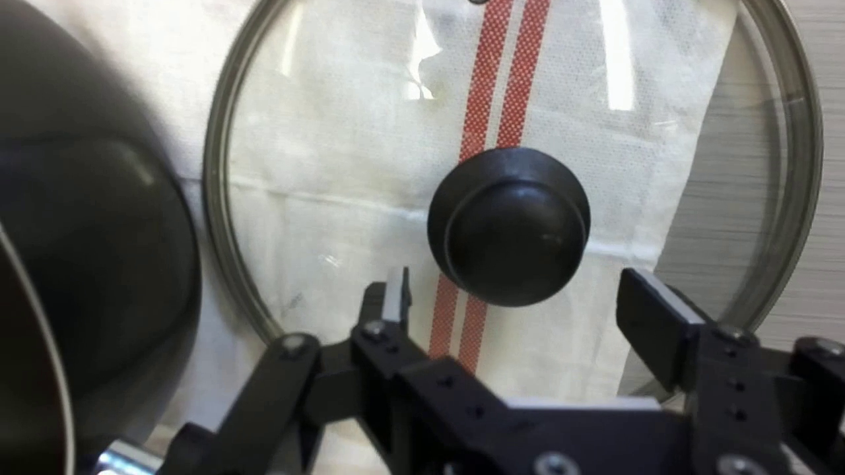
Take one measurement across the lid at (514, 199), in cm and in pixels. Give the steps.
Actual span ≈ 25.8 cm
Edges: (206, 199), (814, 199)
Apparent span = 814 − 206 = 608 px
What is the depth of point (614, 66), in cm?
19.3
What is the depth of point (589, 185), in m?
0.208
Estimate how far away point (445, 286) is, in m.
0.225
